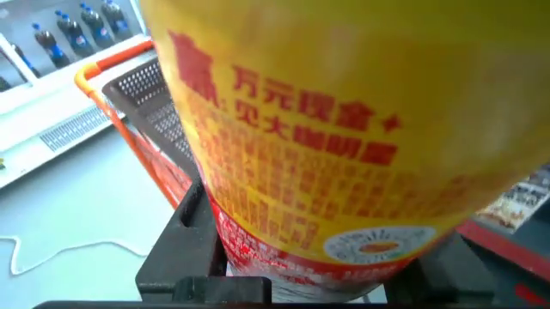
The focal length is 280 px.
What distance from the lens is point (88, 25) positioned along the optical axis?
1.463 meters

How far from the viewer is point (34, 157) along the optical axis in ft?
5.034

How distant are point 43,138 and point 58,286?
79.4cm

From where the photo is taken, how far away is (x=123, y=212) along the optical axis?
4.579 ft

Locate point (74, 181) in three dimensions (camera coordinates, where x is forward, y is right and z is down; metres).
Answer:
(1.516, -1.071, 0.119)

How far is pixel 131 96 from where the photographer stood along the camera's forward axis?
0.644 metres

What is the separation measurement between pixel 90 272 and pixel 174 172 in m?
1.105

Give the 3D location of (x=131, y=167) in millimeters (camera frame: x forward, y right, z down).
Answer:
(1543, -770, 45)

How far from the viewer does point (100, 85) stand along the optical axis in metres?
0.604

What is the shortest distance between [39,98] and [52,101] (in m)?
0.060

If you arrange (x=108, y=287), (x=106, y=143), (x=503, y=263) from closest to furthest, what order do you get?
(x=503, y=263) < (x=108, y=287) < (x=106, y=143)

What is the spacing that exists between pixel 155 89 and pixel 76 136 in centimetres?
126.6

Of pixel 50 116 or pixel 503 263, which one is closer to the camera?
pixel 503 263

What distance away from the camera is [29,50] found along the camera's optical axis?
1.356 meters

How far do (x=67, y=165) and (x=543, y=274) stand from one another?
204.6cm

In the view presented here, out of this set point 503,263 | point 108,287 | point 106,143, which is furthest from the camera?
point 106,143

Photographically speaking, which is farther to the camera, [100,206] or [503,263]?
[100,206]

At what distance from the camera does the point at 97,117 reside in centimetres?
162.6

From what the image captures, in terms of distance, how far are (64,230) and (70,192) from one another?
0.216 meters

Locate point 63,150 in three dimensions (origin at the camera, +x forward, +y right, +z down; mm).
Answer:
(1603, -1197, -52)

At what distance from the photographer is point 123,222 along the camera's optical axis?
1.366 m

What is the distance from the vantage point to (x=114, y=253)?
1277 millimetres
